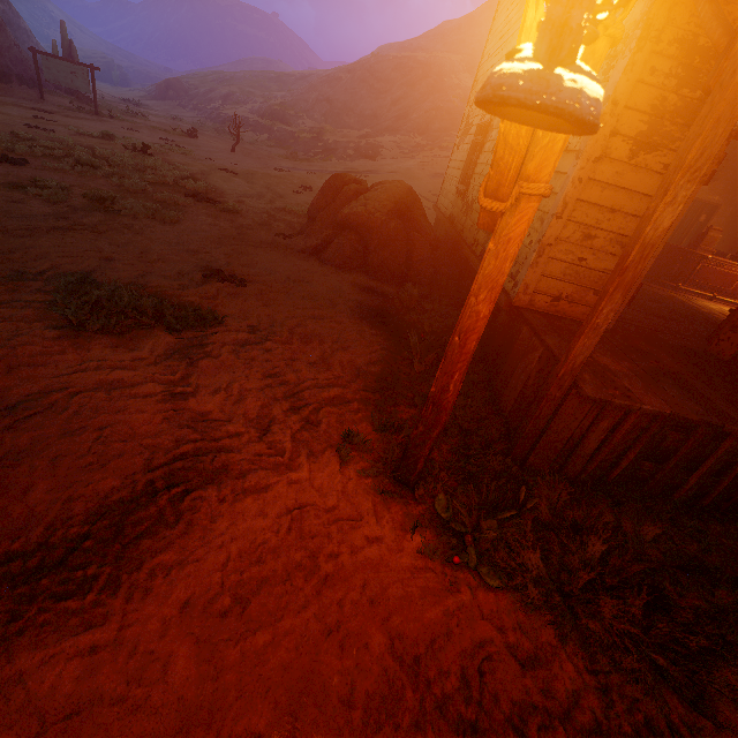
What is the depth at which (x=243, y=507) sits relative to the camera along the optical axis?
2492 mm

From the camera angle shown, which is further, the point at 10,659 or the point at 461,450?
the point at 461,450

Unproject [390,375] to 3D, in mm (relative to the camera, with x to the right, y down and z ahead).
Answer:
(258, 77, 4457)

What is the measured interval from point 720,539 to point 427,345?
11.1ft

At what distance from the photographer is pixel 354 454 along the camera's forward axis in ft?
10.3

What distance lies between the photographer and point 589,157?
12.5 feet

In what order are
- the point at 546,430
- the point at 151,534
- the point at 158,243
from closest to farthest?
the point at 151,534
the point at 546,430
the point at 158,243

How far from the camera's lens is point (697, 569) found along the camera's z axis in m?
2.37

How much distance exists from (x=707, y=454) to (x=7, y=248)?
8313mm

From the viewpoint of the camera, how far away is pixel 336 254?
24.8ft

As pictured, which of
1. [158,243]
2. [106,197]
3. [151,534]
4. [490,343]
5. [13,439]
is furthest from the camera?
[106,197]

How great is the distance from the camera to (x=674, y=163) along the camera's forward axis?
2350 mm

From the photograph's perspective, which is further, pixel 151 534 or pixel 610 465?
pixel 610 465

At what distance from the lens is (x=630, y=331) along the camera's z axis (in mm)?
4922

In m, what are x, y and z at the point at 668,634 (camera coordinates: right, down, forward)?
(1.73, 1.53, 2.13)

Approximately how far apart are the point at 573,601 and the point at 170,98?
59.8 m

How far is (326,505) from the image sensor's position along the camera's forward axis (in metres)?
2.68

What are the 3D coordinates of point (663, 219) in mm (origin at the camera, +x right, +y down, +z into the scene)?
(1924, -975, 2410)

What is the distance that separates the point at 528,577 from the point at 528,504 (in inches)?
19.1

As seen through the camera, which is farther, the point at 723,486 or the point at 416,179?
the point at 416,179

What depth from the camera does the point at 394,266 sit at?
738cm

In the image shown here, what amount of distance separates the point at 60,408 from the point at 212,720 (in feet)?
7.99

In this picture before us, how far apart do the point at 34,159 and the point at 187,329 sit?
29.5 feet
